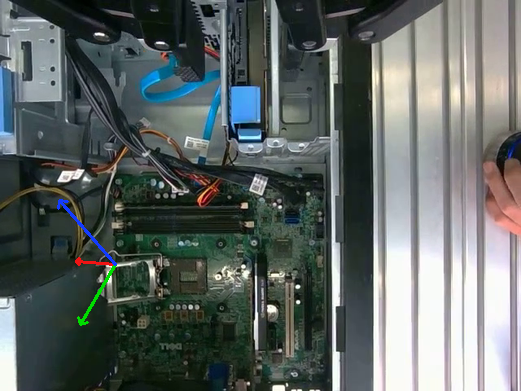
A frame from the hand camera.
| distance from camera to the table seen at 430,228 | 15 in |
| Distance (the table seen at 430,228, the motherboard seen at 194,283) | 11 in |
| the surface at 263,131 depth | 9 in |
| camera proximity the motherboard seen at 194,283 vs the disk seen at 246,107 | the disk |
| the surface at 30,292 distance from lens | 10 in |
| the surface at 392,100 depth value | 15 in |
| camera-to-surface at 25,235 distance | 15 in |
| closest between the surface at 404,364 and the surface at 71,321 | the surface at 71,321 |
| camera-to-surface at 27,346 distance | 10 in |
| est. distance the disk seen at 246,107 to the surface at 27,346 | 10 in |
